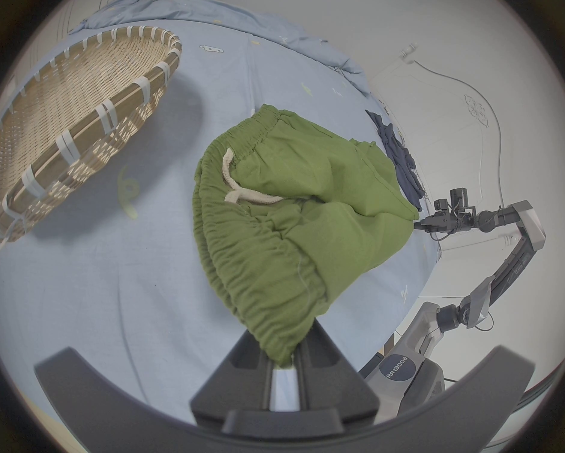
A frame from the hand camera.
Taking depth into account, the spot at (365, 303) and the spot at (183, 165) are 30.1cm apart.
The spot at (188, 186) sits 12.9cm from the camera.
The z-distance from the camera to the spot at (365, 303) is 21.2cm.
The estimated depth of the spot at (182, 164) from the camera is 13.0cm.
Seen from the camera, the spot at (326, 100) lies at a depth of 32.9cm.
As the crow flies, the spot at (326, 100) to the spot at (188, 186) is 40.4cm.
